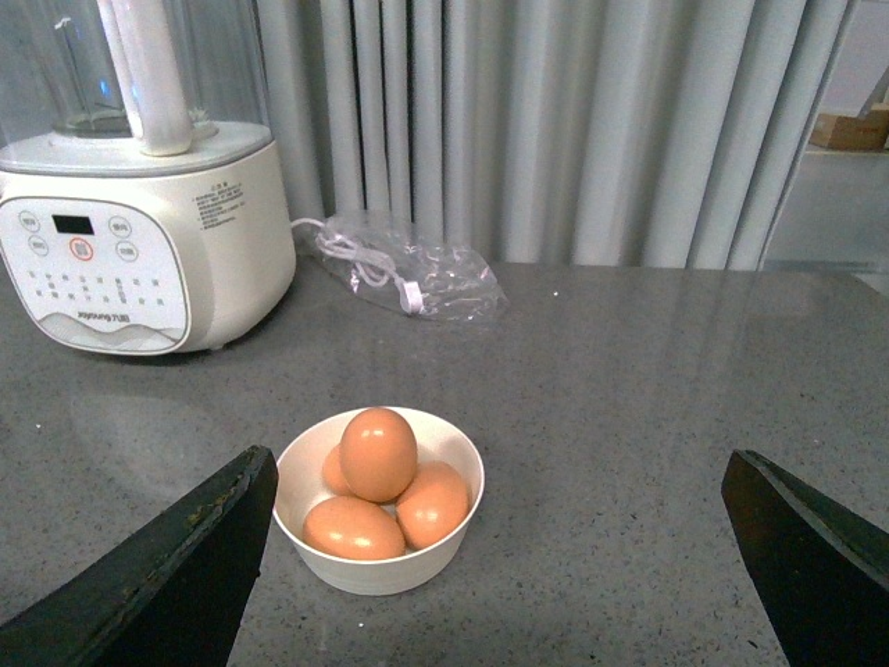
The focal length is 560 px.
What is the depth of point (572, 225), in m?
0.714
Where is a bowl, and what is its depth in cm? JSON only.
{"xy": [442, 441], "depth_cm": 35.3}
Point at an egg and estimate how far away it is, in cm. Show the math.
Pixel: (378, 443)
Edge pixels: (379, 407), (379, 502)
Size in pixels = 502 - 407 = 95 px
Real size ~ 5.3 cm
Depth = focal length * real size / size in pixels = 560 * 5.3 / 95 = 31.2 cm
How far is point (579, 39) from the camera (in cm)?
59.3
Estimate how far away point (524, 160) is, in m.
0.652
